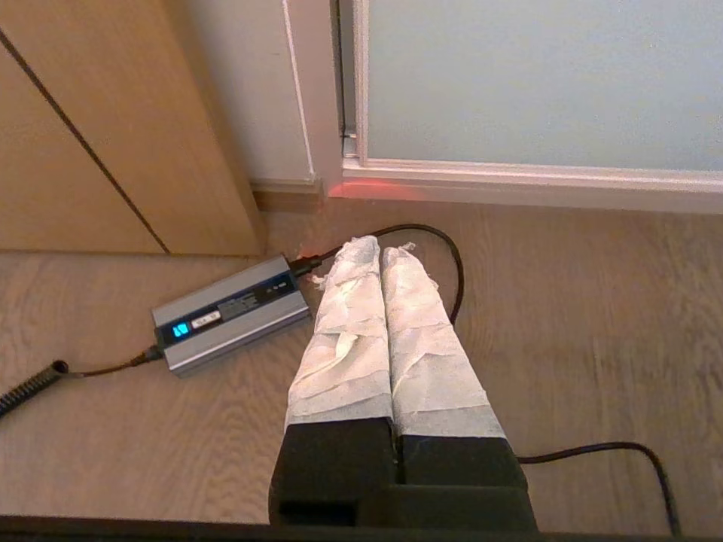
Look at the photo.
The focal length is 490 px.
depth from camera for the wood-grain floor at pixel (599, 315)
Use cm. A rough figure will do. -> 79 cm
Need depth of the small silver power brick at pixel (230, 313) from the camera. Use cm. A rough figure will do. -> 73 cm
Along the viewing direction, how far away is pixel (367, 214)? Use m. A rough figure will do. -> 0.87 m
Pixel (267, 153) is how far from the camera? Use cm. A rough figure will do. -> 76 cm
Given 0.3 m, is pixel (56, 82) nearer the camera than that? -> No
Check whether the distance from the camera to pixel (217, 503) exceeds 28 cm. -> Yes
